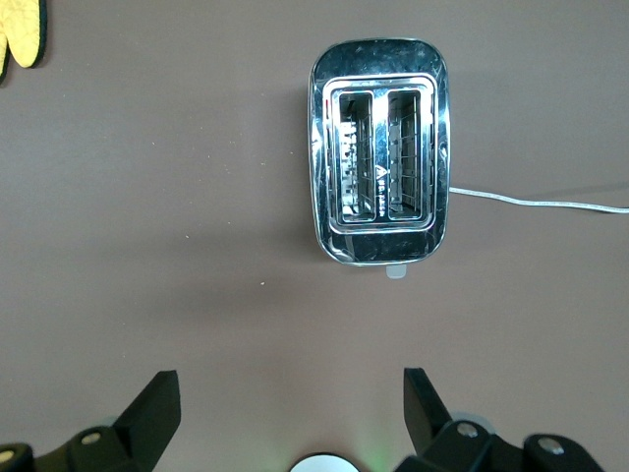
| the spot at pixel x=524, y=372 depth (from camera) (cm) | 66.0 |
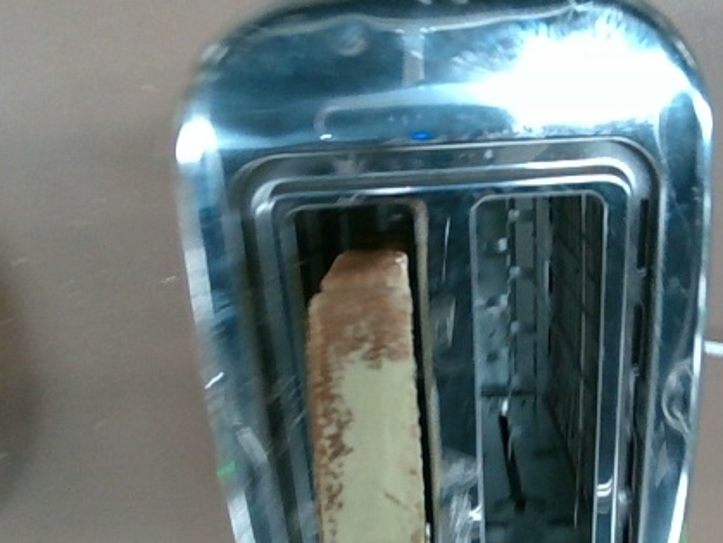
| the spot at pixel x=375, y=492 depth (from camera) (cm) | 11.5 |
